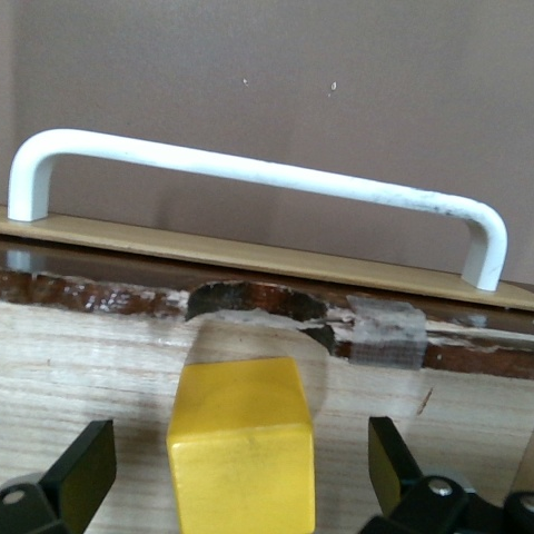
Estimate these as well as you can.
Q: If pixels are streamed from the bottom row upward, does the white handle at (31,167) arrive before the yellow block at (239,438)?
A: no
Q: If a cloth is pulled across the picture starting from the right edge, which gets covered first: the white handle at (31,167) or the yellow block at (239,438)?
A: the yellow block
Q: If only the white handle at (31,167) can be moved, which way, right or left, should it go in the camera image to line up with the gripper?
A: right
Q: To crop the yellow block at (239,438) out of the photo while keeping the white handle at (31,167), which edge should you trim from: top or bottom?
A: bottom
